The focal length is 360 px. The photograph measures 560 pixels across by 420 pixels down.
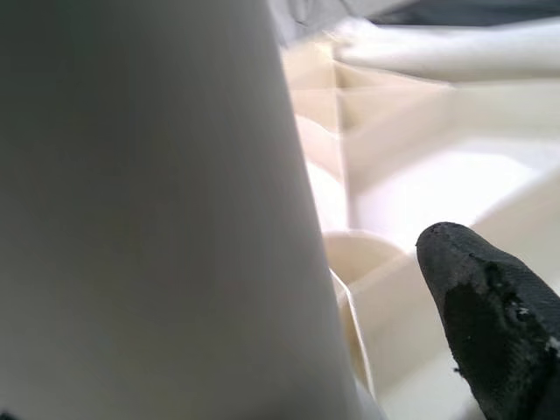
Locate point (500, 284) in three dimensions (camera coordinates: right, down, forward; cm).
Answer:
(4.0, 1.4, 6.4)

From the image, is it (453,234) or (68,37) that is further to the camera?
(453,234)

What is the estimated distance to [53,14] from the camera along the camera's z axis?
0.187 feet

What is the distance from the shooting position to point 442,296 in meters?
0.078

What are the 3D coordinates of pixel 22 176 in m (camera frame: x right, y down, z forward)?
(-0.045, -0.005, 0.061)

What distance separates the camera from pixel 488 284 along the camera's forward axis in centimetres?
6.5

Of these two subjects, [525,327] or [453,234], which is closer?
[525,327]

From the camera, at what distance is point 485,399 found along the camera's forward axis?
0.070m

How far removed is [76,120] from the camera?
62 millimetres

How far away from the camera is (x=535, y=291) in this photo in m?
0.062

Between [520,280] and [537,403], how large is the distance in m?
0.020

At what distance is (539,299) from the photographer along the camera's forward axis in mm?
61

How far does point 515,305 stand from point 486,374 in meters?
0.015

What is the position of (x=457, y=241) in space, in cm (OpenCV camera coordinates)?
(4.0, 0.8, 8.0)

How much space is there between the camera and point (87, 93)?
62mm

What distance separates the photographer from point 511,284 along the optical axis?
63 mm

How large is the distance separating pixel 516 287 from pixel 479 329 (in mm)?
10
